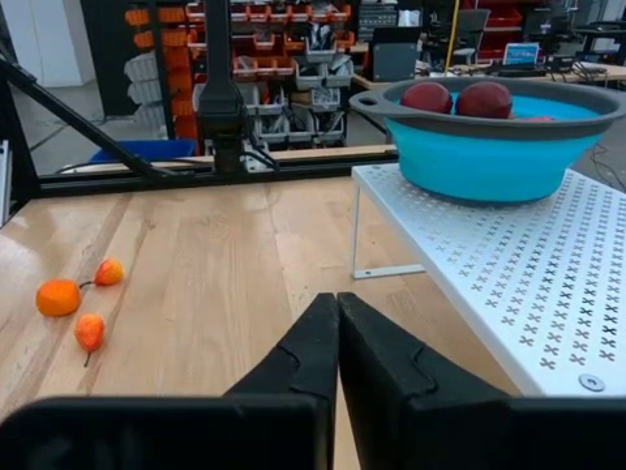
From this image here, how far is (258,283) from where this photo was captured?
1.655 feet

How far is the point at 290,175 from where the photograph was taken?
0.807m

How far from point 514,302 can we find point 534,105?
0.886 feet

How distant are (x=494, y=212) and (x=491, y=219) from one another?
1.8 centimetres

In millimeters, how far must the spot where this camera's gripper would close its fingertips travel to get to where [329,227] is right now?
529

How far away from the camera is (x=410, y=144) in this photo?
0.361 metres

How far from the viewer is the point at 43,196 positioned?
74.0 centimetres

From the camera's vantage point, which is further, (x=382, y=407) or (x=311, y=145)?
(x=311, y=145)

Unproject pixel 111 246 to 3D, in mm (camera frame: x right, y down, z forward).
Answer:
(-285, 16, 583)

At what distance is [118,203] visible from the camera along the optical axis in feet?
2.359

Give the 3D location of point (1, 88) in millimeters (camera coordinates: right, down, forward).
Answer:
(-497, -234, 648)

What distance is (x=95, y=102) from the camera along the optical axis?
4.710m

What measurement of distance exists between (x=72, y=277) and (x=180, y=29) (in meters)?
2.363

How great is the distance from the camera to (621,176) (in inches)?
124.10

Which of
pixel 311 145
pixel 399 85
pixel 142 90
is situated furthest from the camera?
pixel 142 90

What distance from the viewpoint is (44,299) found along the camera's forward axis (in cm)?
43.9

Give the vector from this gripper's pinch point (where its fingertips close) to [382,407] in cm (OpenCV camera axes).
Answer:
(0.6, 0.8, -4.3)

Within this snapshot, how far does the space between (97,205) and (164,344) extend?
0.404 metres

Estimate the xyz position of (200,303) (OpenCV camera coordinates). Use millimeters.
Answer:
(-127, 77, 470)

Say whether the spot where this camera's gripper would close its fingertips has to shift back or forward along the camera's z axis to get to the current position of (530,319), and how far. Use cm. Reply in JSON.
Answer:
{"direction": "forward", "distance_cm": 12.8}

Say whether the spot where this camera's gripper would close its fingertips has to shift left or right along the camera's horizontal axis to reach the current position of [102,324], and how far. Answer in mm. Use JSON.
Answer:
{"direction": "left", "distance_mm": 214}

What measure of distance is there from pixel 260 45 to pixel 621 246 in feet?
7.523

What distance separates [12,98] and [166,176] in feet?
0.889

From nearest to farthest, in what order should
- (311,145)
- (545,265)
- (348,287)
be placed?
(545,265) < (348,287) < (311,145)

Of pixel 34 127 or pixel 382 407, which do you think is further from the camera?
pixel 34 127

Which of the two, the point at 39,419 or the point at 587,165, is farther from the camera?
the point at 587,165

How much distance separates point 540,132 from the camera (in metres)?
0.299
